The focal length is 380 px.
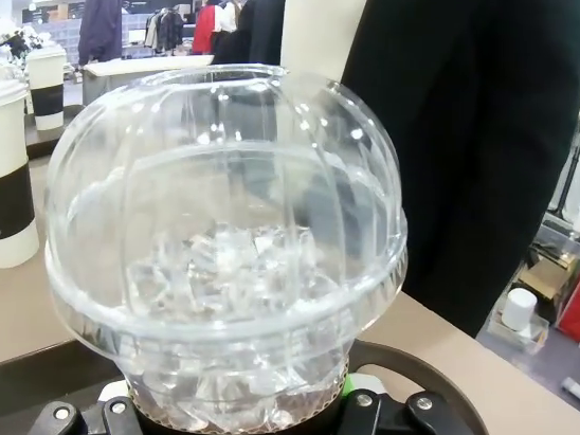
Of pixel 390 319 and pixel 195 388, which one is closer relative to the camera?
pixel 195 388

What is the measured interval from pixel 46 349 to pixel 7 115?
0.195 meters

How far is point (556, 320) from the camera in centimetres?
151.6

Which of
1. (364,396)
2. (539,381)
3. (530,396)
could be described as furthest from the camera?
(539,381)

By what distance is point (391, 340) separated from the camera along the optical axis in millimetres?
263

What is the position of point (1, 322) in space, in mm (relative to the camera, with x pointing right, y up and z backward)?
(-227, -80, -233)

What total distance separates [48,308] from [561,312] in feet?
6.478

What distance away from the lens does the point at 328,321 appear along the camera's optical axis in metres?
0.078

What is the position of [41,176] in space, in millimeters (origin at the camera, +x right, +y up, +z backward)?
(-366, 65, -483)

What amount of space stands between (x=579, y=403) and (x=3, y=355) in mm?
1857

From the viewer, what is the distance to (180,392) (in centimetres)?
7.7

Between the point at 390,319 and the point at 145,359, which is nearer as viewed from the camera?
the point at 145,359

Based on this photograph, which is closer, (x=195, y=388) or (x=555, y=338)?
(x=195, y=388)

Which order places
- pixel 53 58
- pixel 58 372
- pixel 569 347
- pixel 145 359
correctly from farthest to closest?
pixel 569 347, pixel 53 58, pixel 58 372, pixel 145 359

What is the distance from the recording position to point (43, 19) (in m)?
4.552

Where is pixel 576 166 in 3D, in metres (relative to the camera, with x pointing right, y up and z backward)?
(2.207, 0.415, -2.361)

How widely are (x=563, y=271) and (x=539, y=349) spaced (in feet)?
1.351

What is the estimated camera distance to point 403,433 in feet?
0.284

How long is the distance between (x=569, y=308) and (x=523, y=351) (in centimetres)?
33.6

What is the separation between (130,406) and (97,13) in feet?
9.450

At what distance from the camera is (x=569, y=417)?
19.0cm

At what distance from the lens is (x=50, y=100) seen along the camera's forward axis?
0.648 meters

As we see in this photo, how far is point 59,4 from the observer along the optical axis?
4.583 metres
